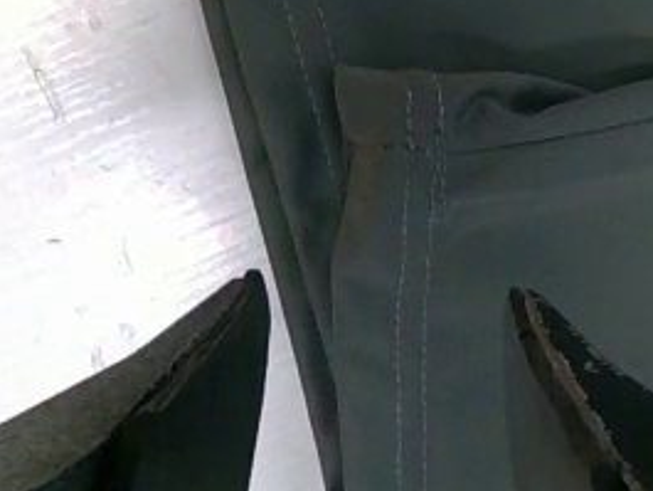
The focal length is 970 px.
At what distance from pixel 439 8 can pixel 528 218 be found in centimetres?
5.3

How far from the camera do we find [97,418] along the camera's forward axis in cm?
9.3

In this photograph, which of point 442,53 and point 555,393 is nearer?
point 555,393

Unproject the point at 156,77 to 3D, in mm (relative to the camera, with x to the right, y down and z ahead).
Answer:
(-35, -35, 203)

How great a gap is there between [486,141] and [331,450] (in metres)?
0.084

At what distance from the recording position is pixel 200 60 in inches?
7.97

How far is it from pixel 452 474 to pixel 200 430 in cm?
14.5

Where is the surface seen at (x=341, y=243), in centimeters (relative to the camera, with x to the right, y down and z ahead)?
(0.4, -0.1, 21.2)

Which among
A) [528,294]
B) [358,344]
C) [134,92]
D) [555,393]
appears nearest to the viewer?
[555,393]

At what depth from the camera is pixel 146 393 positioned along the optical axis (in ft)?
0.328

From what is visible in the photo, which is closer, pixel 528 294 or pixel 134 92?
pixel 528 294

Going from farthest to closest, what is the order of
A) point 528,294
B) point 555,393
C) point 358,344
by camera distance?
point 358,344 → point 528,294 → point 555,393

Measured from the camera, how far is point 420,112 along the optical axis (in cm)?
19.8

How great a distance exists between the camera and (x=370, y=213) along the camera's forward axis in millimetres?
208

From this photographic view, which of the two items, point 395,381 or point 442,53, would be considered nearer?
point 442,53

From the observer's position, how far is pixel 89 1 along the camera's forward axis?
19.6 cm

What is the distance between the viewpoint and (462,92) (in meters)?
0.202

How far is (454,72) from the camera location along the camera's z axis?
20.6 cm

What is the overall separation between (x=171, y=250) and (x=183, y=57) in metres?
0.043

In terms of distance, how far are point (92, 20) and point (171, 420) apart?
4.84 inches

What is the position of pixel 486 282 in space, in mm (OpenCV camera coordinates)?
(38, 9, 224)

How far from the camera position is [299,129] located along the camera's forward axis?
20.8 cm

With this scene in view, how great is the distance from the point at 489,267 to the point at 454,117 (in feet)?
0.128
